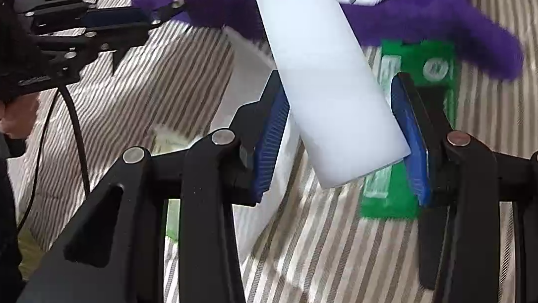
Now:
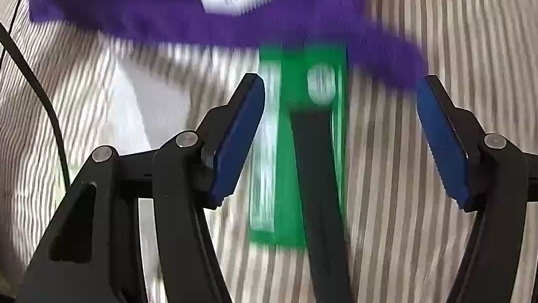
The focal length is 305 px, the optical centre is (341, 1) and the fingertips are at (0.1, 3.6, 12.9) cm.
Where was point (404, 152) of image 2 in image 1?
[504, 126]
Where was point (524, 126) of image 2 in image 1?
out of view
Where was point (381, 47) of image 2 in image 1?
[487, 35]
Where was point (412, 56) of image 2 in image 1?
[510, 45]
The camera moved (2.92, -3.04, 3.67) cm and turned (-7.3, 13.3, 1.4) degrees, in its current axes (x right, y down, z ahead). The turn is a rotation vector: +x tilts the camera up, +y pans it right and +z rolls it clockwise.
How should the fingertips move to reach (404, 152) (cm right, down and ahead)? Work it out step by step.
Same point in image 1: (504, 126)
Lens distortion: significant, but it mostly cancels in the depth
Without the rotation = (504, 126) rotated by (7.3, -13.3, -1.4) degrees = (419, 71)
Parallax in y = 71 - 152 = -81 px
Pixels from centre = 71 - 1 = 70 px
Depth = (focal length * move down - pixels from centre * move ahead) / parallax = (305 * (-3.04) - 70 * 3.67) / (-81) = (-927.2 - 256.9) / (-81) = -1184.1 / (-81) = 14.6 cm
Right of the camera ~ 3.4 cm
Down from the camera ~ 8.1 cm
Offset = (right, down, depth) - fingertips = (3.4, 8.1, 14.6) - (0.1, 3.6, 12.9) = (3.3, 4.5, 1.7) cm
Between the fingers? no
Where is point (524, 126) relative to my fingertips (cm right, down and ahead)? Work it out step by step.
Same point in image 1: out of view, so can't triangulate
Depth ~ 15.8 cm
Right of the camera ~ 11.8 cm
Down from the camera ~ 8.0 cm
Offset = (right, down, depth) - fingertips = (11.8, 8.0, 15.8) - (0.1, 3.6, 12.9) = (11.7, 4.4, 2.9) cm
Between the fingers? no
